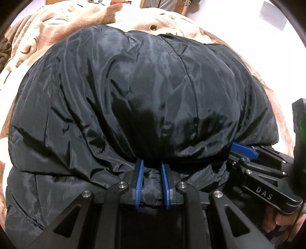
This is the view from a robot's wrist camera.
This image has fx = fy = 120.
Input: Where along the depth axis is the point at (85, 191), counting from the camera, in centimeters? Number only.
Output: 6.4
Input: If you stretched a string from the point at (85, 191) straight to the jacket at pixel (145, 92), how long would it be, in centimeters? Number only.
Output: 8.2
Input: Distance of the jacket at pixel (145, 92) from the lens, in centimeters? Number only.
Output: 8.1
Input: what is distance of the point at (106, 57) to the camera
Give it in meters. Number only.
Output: 0.080
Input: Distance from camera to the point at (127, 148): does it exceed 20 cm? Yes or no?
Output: no
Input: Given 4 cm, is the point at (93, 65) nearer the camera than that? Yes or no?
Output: no
